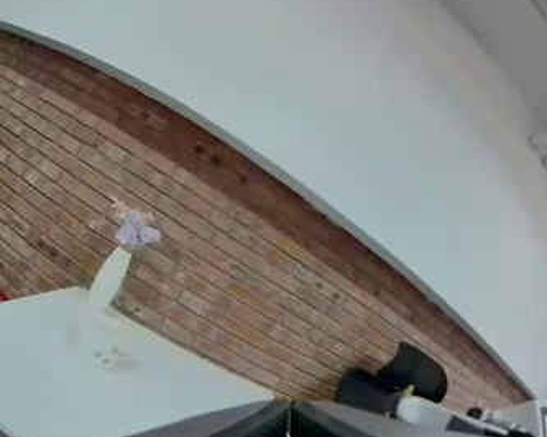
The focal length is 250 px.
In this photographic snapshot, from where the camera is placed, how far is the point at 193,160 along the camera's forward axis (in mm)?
899

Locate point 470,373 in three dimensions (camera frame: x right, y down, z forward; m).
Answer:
(1.179, 0.861, 1.020)

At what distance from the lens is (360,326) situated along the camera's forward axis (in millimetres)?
921

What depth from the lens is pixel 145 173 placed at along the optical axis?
2.811ft

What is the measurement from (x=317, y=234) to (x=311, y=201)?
0.142 meters

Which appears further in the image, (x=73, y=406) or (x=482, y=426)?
(x=73, y=406)

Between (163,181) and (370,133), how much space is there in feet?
2.500

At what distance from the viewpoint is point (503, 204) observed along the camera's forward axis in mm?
1041

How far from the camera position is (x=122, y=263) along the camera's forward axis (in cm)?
67.8

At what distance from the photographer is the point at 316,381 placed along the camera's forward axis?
0.844m

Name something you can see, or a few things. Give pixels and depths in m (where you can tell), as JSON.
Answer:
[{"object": "white table", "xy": [156, 393], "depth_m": 0.457}, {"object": "small clear vessel", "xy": [104, 344]}]

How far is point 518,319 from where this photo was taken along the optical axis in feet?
3.251

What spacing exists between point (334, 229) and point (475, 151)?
2.788ft

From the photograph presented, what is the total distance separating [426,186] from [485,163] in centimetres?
49.5

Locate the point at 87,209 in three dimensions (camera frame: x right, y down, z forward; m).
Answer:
(-0.657, -0.059, 0.793)

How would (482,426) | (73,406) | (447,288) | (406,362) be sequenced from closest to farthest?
(482,426) → (73,406) → (406,362) → (447,288)

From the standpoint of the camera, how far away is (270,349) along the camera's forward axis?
833mm

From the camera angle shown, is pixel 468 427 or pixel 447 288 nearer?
pixel 468 427
